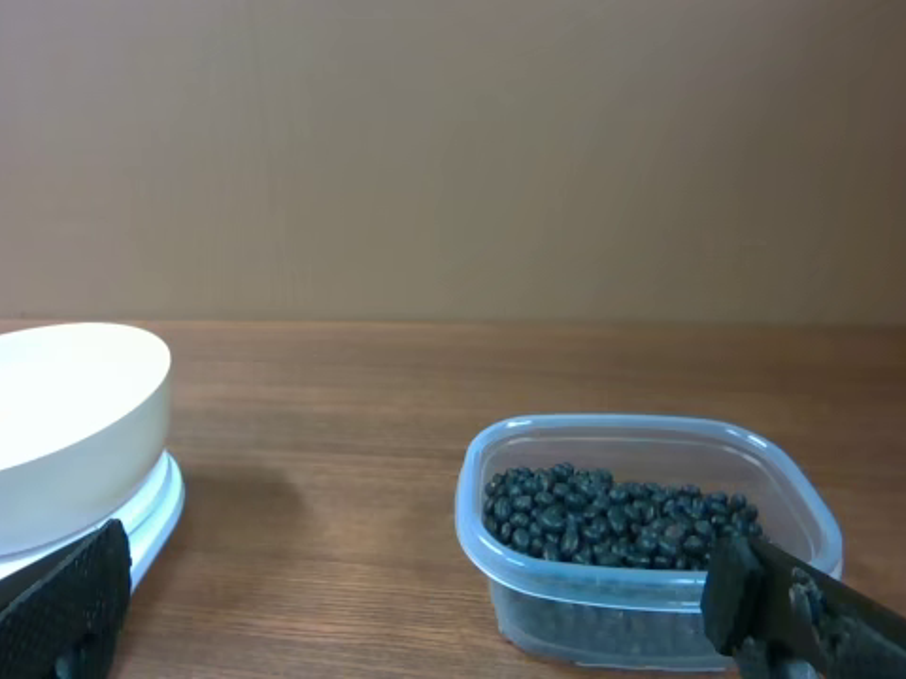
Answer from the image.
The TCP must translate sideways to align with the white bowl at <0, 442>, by 26.4 centimetres left.
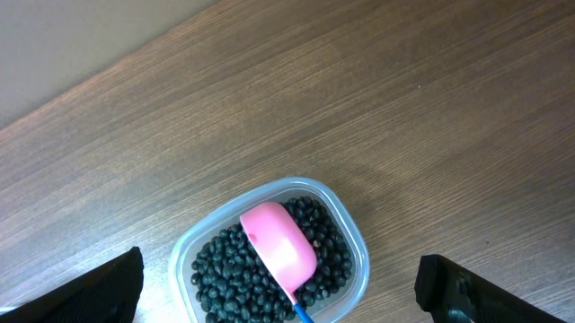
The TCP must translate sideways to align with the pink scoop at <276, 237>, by 0.7 centimetres left.
